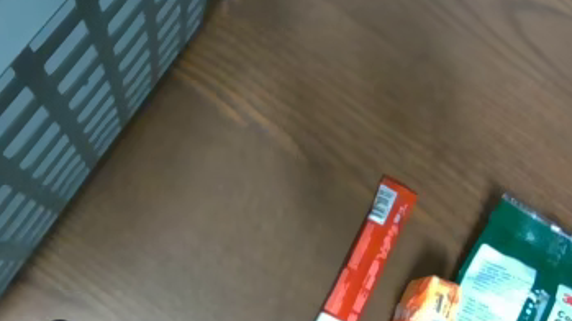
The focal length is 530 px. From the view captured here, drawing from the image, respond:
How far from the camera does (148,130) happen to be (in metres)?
0.441

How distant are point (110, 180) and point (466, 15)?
35.9 cm

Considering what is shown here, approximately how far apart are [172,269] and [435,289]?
0.198m

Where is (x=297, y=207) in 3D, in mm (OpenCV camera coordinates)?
(10, 38, 439)

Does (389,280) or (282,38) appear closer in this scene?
(389,280)

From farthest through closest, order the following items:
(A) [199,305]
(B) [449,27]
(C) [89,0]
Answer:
(B) [449,27] > (A) [199,305] > (C) [89,0]

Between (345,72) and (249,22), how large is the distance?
0.314 ft

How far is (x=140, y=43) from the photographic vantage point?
321 mm

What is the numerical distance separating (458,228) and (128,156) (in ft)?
0.920

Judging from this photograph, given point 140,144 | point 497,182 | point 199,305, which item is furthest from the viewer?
point 497,182

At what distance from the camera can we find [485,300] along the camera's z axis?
1.336ft

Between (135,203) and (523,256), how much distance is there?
0.312 m

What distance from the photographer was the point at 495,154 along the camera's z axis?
47.2 cm

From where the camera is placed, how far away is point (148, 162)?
1.424ft

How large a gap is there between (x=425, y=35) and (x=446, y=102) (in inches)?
2.71

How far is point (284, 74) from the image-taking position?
1.537 feet

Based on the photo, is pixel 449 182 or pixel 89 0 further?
pixel 449 182

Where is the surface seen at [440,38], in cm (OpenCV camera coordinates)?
(14.7, -11.6, 49.8)

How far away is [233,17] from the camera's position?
0.477m

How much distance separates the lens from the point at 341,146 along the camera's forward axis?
0.457 metres

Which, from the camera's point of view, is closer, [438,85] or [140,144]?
[140,144]

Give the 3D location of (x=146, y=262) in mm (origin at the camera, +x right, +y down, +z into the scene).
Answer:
(-105, 78, 414)

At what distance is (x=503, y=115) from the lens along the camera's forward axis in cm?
48.4
